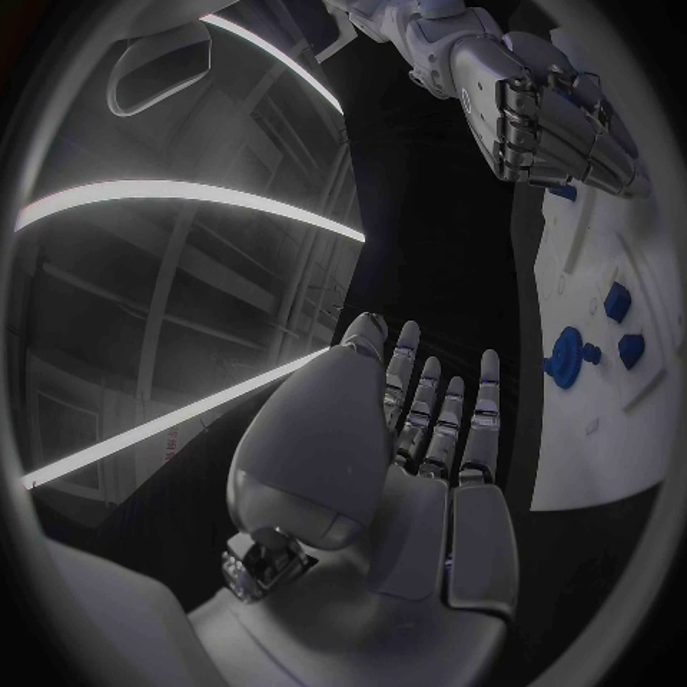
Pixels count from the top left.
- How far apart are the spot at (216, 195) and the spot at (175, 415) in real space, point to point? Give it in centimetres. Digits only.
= 144.2
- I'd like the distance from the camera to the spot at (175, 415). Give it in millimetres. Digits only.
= 1187
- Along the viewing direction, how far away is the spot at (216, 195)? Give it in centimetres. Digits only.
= 110.2
